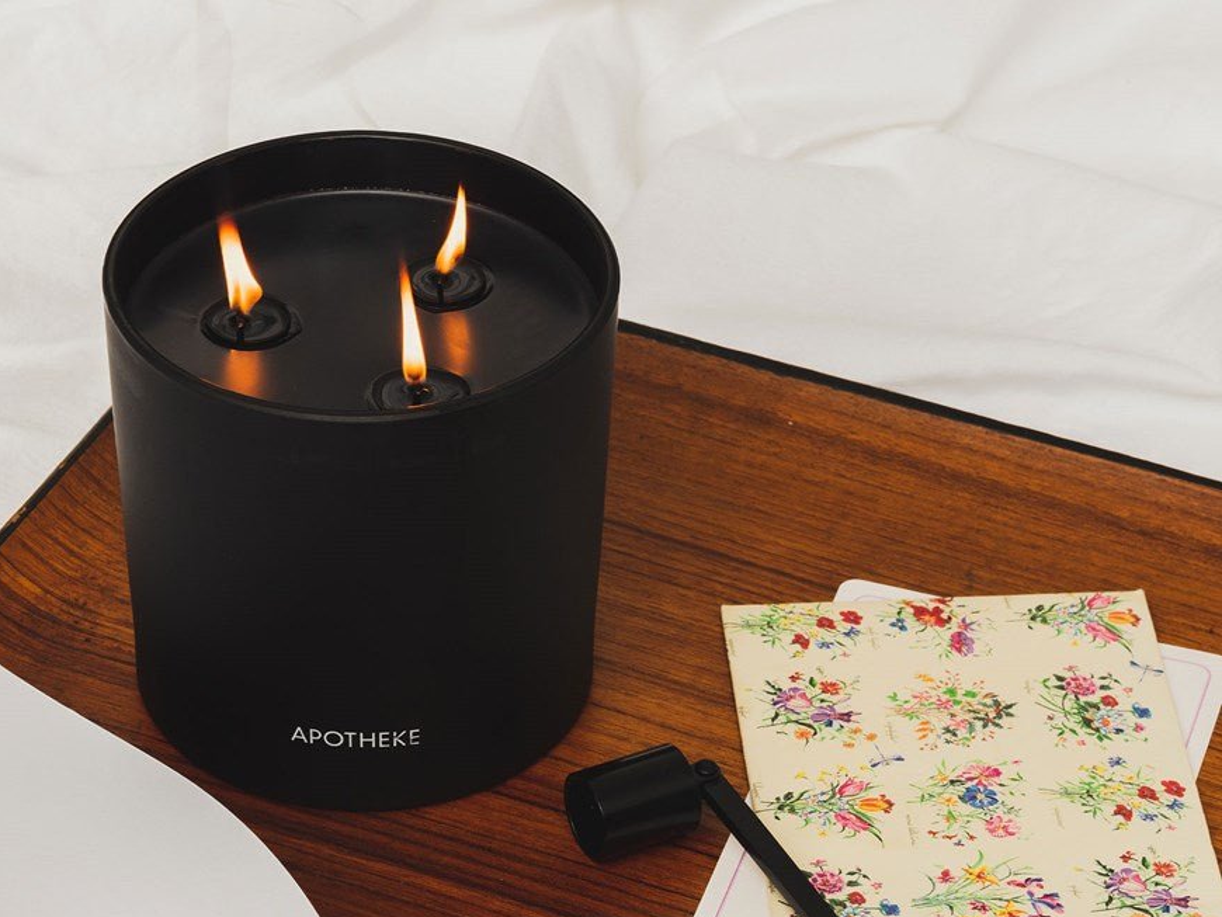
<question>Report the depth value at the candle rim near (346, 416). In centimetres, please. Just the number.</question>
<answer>77.0</answer>
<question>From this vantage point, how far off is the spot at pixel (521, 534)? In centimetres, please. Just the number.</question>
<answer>81.0</answer>
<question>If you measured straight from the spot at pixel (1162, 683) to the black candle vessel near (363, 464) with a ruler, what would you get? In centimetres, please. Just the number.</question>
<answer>26.0</answer>
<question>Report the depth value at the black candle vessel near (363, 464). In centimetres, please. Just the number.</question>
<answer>77.7</answer>
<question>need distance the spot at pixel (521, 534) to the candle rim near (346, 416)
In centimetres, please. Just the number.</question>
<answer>6.4</answer>
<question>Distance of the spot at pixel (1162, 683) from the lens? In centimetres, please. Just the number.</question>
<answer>91.0</answer>
